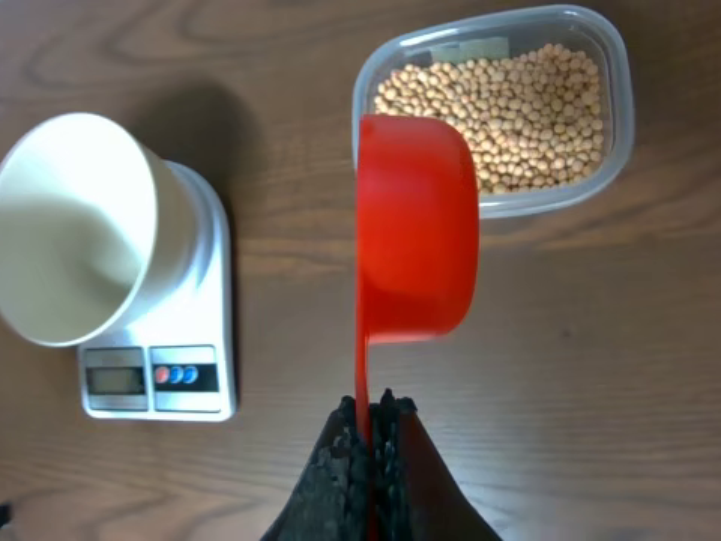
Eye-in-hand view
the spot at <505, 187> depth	294 millimeters.
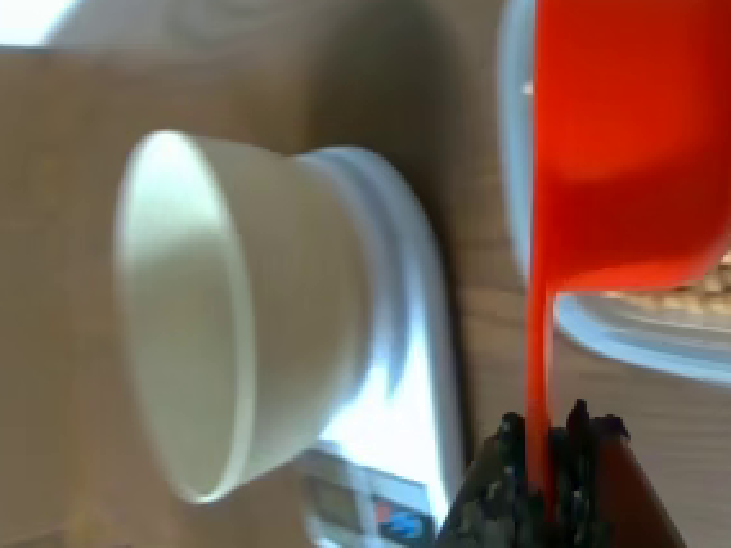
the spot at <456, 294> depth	388 millimeters.
